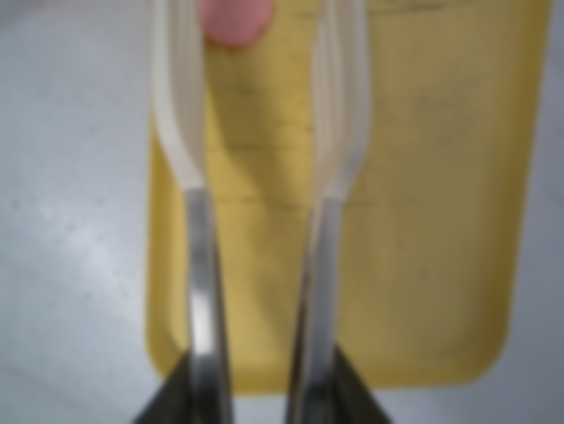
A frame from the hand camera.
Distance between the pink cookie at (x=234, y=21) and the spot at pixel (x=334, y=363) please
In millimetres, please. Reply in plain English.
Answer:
That's roughly 150 mm.
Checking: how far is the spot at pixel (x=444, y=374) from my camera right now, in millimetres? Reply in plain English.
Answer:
Depth: 165 mm.
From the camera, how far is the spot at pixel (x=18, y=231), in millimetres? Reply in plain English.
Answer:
Approximately 111 mm.
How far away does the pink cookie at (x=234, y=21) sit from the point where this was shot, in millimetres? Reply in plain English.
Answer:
It's roughly 121 mm from the lens.
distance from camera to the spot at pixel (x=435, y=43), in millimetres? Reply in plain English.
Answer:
Looks like 150 mm.
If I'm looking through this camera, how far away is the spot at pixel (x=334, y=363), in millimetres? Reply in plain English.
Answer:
Maybe 80 mm.
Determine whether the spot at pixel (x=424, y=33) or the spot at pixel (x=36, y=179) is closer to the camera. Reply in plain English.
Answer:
Going with the spot at pixel (x=36, y=179).
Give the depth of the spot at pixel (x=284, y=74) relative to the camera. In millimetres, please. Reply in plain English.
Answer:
Close to 131 mm.
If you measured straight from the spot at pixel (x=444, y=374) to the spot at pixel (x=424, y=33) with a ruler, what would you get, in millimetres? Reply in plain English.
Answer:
That's roughly 199 mm.
